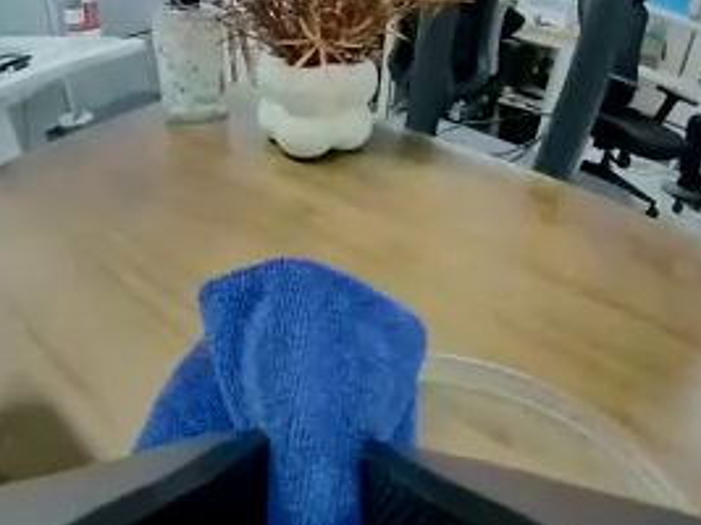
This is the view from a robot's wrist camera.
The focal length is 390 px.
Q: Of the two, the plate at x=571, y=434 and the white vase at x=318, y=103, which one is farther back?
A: the white vase
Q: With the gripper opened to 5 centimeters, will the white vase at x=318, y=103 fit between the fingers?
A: no
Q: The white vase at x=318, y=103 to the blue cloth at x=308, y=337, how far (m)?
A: roughly 0.250 meters
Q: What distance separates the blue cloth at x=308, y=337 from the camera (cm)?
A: roughly 10.9 centimeters
